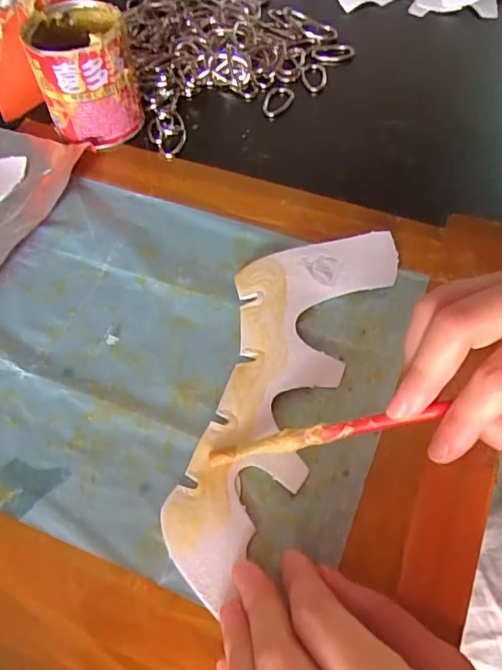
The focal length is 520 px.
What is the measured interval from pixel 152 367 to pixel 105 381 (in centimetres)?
2.5

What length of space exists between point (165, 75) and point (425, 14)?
251 millimetres

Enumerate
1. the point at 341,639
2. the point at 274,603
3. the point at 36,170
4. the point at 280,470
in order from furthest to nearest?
the point at 36,170 > the point at 280,470 > the point at 274,603 > the point at 341,639

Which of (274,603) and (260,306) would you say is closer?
(274,603)

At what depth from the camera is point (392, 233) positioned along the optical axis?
32.1 centimetres

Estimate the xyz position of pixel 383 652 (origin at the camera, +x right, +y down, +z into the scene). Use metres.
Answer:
(0.042, 0.100, 0.163)

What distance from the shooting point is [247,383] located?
266 mm

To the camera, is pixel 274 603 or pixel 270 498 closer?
pixel 274 603

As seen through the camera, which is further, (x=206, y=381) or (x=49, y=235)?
(x=49, y=235)

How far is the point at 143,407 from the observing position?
265 mm

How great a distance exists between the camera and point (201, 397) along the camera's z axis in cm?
26.7

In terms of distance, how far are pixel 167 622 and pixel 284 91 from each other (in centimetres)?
36.8

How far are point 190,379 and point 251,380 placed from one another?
0.032m

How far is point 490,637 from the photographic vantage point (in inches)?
12.96

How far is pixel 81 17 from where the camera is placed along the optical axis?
356 mm

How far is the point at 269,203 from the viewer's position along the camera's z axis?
1.116 feet

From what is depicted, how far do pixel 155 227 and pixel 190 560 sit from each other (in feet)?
0.663

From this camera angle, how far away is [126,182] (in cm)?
36.0

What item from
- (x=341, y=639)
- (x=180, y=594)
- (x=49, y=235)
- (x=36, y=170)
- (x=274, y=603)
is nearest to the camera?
(x=341, y=639)

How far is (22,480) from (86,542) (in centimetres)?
4.6

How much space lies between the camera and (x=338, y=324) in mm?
287

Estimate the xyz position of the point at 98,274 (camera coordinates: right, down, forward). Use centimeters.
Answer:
(-9.2, -3.6, 31.4)

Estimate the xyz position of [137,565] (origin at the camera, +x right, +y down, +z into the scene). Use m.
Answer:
(-0.049, 0.099, 0.225)
